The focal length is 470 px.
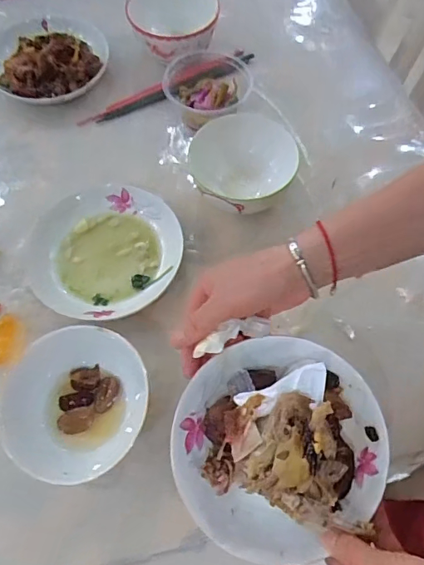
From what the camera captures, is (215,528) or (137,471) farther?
(137,471)

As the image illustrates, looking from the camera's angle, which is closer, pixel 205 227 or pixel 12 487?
pixel 12 487

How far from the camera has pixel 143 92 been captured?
647 millimetres

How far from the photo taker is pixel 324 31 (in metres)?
0.716

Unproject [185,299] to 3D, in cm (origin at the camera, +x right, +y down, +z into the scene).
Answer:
(-2.8, 1.9, 51.5)

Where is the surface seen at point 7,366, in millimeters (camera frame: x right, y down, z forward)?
(-206, 85, 481)

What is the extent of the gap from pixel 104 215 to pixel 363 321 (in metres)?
0.323

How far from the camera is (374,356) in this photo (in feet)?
1.576

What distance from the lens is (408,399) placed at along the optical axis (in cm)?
46.0

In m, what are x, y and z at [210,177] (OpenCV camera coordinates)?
(-0.001, -0.130, 0.578)

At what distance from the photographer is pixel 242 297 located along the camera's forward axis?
14.38 inches

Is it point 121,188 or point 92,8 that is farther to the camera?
point 92,8

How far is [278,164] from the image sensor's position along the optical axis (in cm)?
53.9

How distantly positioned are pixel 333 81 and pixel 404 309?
38.1 cm

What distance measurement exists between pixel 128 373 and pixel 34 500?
0.458ft

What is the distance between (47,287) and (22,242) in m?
0.083

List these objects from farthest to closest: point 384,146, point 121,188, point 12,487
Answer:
point 384,146 → point 121,188 → point 12,487

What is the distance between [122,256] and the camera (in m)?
0.538

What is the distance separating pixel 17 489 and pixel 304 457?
275 mm

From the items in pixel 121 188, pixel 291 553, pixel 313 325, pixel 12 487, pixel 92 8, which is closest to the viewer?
pixel 291 553

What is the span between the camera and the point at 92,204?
22.13 inches

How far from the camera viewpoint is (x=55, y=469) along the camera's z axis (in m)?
0.403

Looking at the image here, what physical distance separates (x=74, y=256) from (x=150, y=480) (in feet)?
0.845
